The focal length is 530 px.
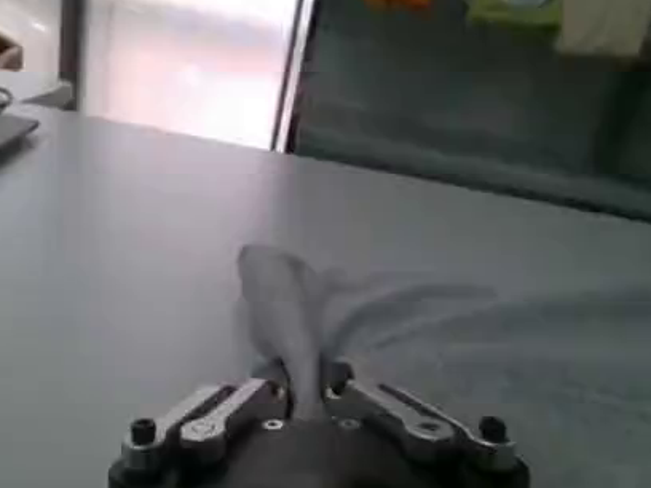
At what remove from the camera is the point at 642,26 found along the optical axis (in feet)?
3.79

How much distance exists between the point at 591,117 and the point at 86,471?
1.72m

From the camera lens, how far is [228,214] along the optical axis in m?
0.40

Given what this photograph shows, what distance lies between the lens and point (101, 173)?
417 millimetres

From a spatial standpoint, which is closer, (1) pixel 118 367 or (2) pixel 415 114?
(1) pixel 118 367

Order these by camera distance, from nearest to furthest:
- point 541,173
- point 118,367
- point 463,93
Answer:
point 118,367
point 541,173
point 463,93

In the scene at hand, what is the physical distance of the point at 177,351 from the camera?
226 mm

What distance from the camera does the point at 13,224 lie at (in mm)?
299

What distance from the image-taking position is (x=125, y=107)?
1676mm

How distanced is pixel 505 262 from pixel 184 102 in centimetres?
145.2

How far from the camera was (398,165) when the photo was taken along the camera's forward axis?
1.19m

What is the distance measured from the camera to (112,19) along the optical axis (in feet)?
5.17

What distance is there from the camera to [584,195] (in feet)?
4.19

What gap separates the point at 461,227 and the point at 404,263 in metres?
0.14

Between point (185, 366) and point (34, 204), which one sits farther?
point (34, 204)

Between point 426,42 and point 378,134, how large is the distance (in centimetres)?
38.6

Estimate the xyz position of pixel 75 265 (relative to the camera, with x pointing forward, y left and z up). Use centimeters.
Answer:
(27.2, 13.5, -1.2)

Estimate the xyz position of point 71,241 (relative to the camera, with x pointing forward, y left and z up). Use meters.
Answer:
(0.296, 0.150, 0.001)

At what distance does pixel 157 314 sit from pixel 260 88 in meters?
1.51

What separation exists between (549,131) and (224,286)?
1.53 metres

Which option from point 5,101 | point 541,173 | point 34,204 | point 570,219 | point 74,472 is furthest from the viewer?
point 541,173

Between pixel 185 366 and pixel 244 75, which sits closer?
pixel 185 366

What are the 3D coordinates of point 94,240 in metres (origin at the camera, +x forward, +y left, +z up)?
(0.305, 0.140, 0.002)
